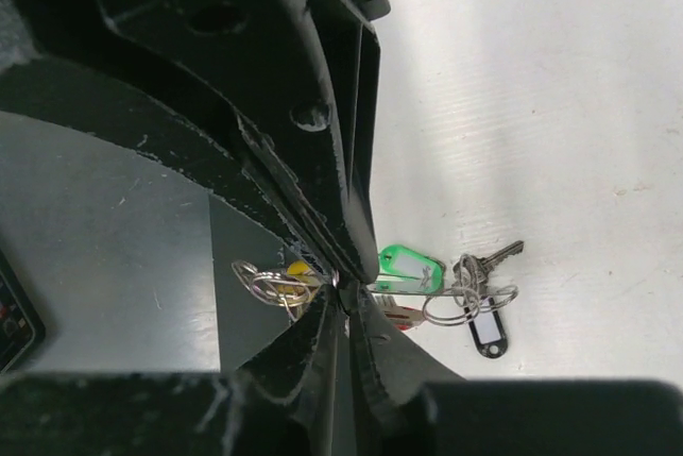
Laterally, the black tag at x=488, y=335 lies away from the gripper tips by 10.1 centimeters right.
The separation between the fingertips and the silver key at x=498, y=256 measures 20.8 centimeters.
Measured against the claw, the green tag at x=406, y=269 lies right.
